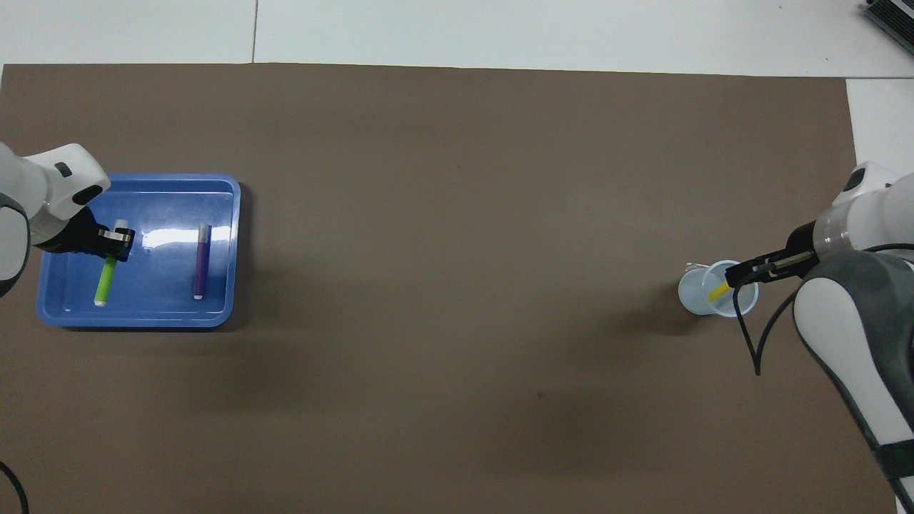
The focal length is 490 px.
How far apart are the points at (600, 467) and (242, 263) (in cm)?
71.6
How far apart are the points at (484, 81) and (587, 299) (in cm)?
45.1
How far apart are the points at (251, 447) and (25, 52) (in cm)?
86.7
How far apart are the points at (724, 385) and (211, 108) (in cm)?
105.8
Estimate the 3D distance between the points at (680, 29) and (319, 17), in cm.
70.1
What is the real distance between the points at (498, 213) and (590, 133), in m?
0.236
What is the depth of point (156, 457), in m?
0.820
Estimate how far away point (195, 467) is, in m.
0.817
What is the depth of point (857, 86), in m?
0.937
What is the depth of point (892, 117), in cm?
93.2
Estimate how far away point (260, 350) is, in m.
0.850
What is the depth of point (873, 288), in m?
0.375
